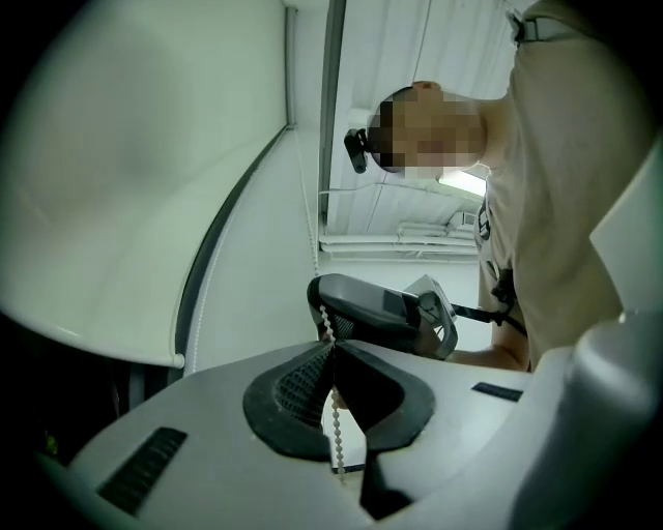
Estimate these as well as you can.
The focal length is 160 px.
- Is pixel 368,363 in excess of 0.04 m from the lens? Yes or no?
= yes
- At what distance from the camera does pixel 381,188 appear? I need it in metres. Just the number.
= 1.65
- distance pixel 378,227 and pixel 381,188
I need it in metres. Just the number.
= 0.61
